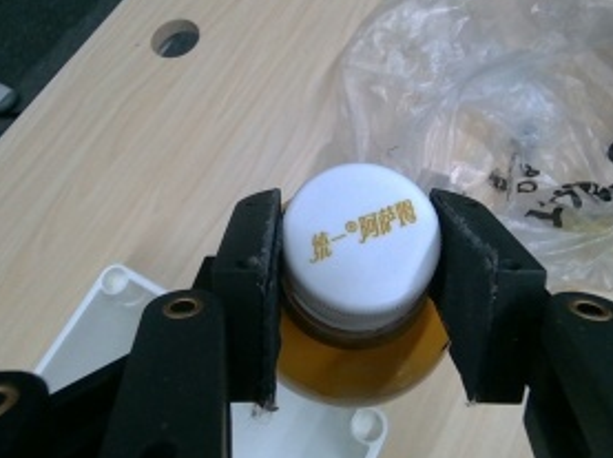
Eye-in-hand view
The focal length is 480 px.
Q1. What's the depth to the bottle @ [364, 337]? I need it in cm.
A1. 9.3 centimetres

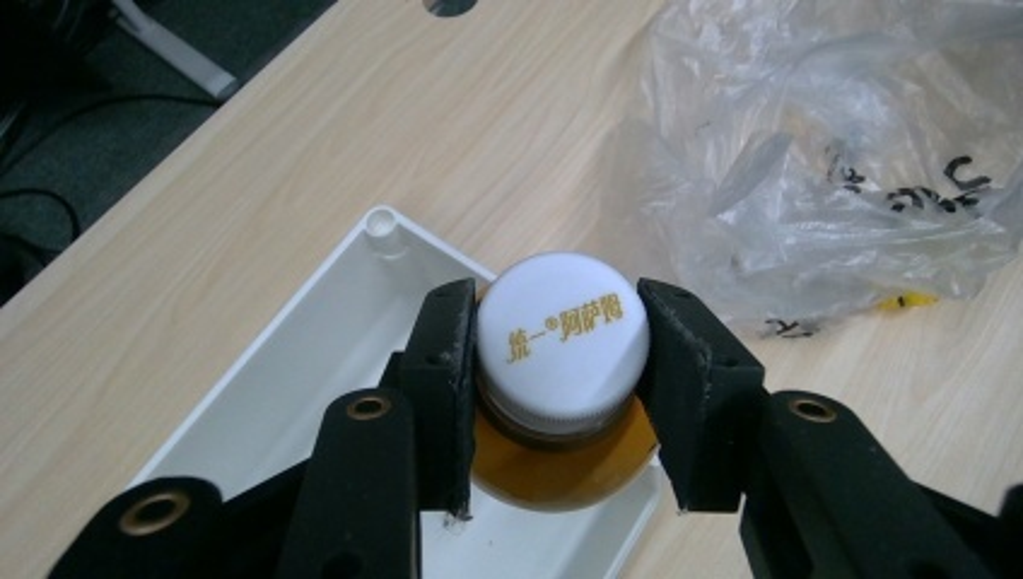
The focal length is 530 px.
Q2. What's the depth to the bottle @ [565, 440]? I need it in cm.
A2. 9.3 centimetres

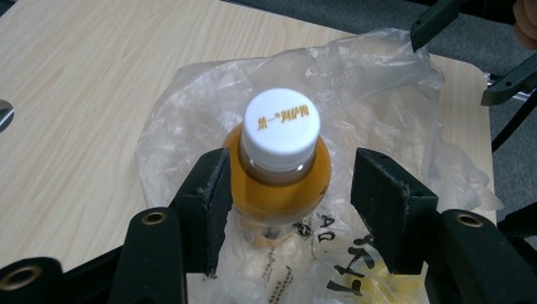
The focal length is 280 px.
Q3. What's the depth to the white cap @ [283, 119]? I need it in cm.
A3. 10.4 centimetres

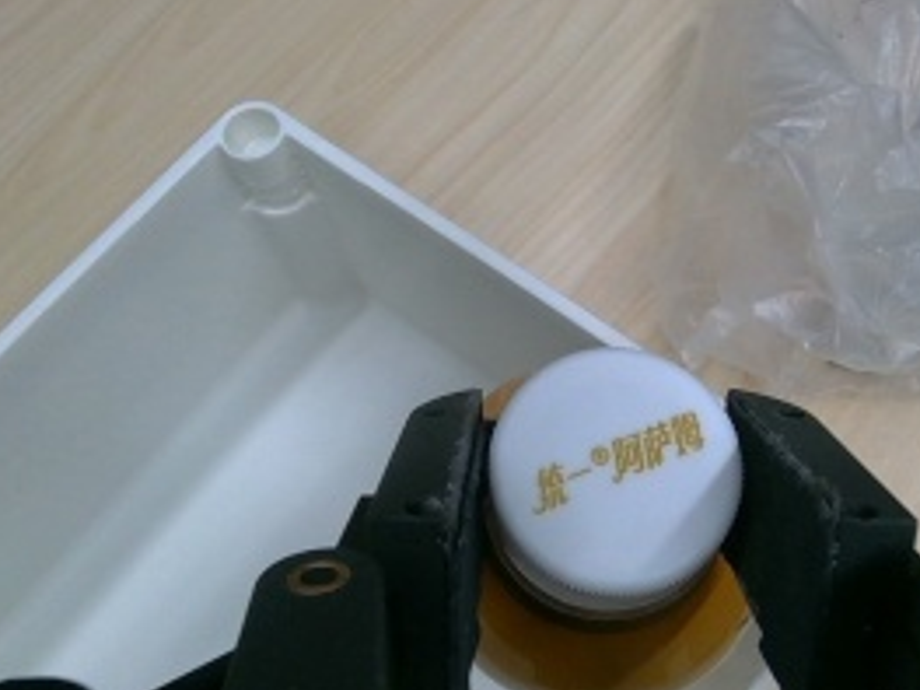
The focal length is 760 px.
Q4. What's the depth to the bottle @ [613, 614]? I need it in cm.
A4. 9.1 centimetres

